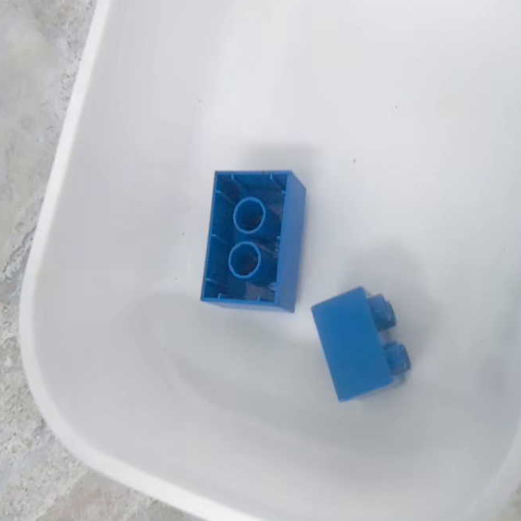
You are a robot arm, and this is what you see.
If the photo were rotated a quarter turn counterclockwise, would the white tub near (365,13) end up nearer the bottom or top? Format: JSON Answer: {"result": "top"}
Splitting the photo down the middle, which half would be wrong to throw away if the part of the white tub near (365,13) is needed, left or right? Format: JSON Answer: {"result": "right"}
